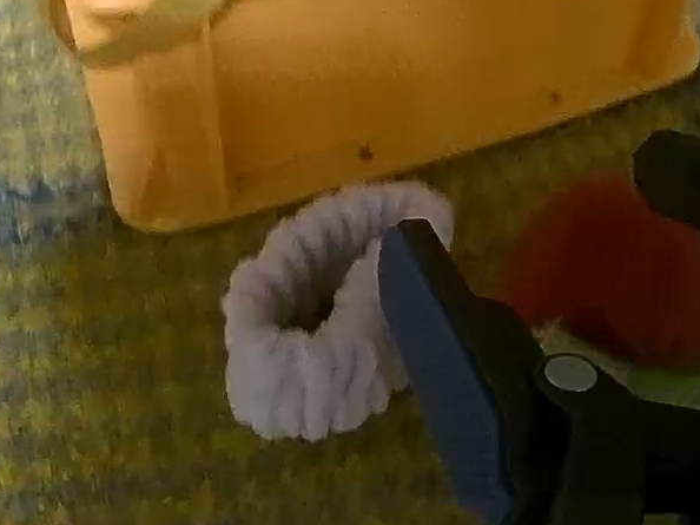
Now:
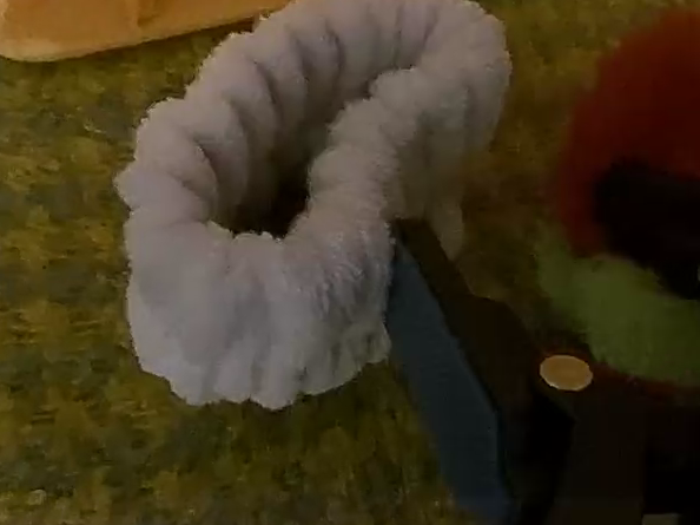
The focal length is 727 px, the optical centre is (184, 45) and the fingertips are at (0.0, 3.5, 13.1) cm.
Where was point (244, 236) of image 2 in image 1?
[288, 331]
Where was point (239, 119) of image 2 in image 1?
[288, 268]
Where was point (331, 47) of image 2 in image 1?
[341, 226]
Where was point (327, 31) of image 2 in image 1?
[339, 215]
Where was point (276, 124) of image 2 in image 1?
[310, 271]
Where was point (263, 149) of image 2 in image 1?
[305, 285]
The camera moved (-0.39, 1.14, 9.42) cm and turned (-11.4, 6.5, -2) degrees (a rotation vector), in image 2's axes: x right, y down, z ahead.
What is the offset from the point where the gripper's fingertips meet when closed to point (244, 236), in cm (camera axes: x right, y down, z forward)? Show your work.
In image 1: (288, 331)
Lens distortion: too large to triangulate
Depth ~ 10.1 cm
Right of the camera = (x - centre x) * depth / focal length = (244 - 184) * 10.1 / 727 = 0.8 cm
Down from the camera = (y - centre y) * depth / focal length = (236 - 45) * 10.1 / 727 = 2.7 cm
Offset = (right, down, depth) - fingertips = (0.8, 2.7, 10.1) - (0.0, 3.5, 13.1) = (0.8, -0.8, -3.0) cm
Between the fingers? maybe
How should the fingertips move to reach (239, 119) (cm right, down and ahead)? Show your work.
In image 1: (288, 268)
Lens distortion: too large to triangulate
Depth ~ 11.6 cm
Right of the camera = (x - centre x) * depth / focal length = (239 - 184) * 11.6 / 727 = 0.9 cm
Down from the camera = (y - centre y) * depth / focal length = (119 - 45) * 11.6 / 727 = 1.2 cm
Offset = (right, down, depth) - fingertips = (0.9, 1.2, 11.6) - (0.0, 3.5, 13.1) = (0.9, -2.3, -1.5) cm
Between the fingers? no
